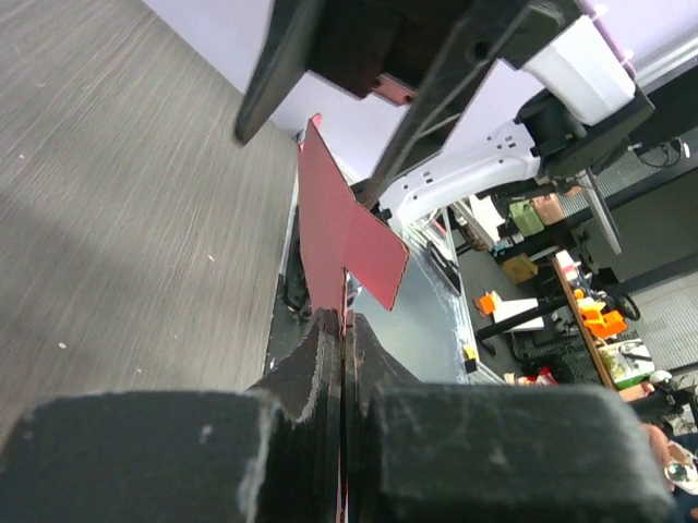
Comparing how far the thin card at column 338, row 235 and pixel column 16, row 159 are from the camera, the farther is pixel column 16, row 159.
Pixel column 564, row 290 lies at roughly 305.5 cm from the camera.
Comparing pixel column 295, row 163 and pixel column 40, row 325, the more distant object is pixel column 295, row 163.
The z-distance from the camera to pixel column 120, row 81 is 49.9 cm.
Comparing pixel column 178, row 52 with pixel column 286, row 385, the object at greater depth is pixel column 178, row 52.
